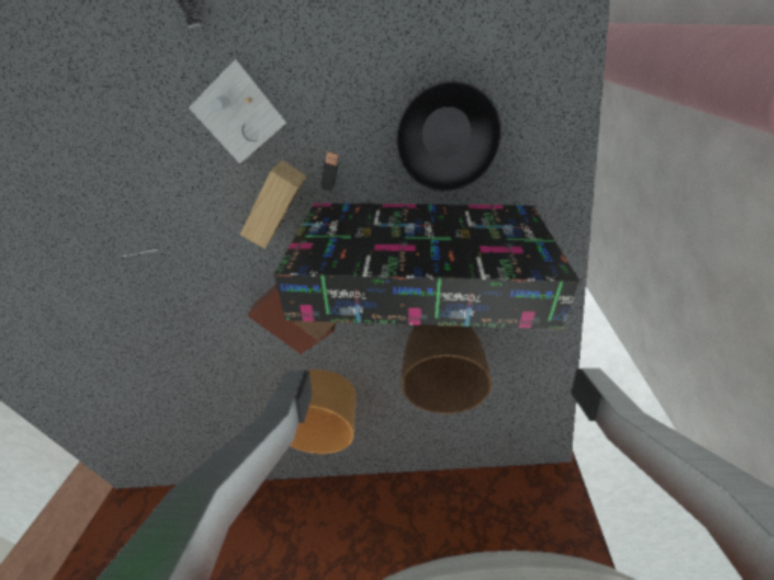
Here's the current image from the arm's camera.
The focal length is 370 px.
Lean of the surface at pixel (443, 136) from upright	90 deg
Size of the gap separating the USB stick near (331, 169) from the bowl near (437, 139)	7.0 centimeters
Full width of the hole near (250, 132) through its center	1.9 centimeters
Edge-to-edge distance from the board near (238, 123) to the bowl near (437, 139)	11.7 centimeters
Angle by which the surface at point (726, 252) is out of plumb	0 deg
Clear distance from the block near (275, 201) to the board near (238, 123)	2.4 centimeters
